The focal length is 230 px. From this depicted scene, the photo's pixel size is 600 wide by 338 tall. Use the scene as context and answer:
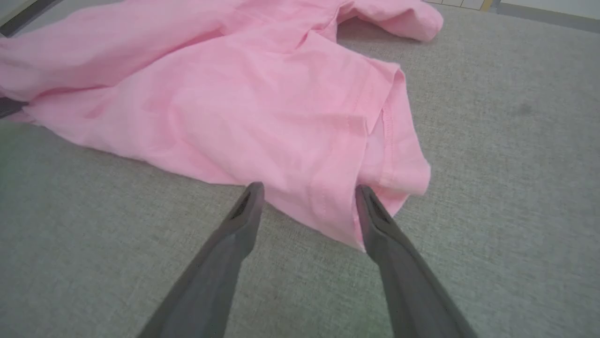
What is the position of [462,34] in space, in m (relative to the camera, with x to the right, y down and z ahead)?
(0.140, -0.115, 0.194)

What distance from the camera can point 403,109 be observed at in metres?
0.143

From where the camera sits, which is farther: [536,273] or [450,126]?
[450,126]

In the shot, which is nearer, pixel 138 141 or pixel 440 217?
pixel 440 217

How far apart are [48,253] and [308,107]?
0.187 metres

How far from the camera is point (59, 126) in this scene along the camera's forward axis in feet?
0.537

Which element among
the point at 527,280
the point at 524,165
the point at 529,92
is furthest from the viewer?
the point at 529,92

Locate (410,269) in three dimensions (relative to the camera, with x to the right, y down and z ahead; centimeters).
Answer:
(3.2, 3.0, 6.7)

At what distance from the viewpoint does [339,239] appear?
11.7 cm

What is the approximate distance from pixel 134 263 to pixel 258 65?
0.470 ft

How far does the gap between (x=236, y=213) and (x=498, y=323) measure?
12.1 cm

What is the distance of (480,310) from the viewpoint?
0.099 metres

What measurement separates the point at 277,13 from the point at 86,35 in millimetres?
148

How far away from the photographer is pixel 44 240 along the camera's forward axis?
142 mm

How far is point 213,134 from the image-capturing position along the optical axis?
0.449ft

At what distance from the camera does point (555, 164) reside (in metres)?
0.126

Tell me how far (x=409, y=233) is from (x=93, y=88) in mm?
238

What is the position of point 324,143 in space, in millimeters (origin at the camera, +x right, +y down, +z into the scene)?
(13, -14, 128)

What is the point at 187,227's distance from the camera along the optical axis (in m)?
0.133

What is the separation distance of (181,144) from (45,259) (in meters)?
0.112

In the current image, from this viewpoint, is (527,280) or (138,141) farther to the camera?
(138,141)

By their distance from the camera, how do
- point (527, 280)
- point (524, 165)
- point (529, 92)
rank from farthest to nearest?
point (529, 92) → point (524, 165) → point (527, 280)

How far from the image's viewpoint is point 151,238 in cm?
13.3
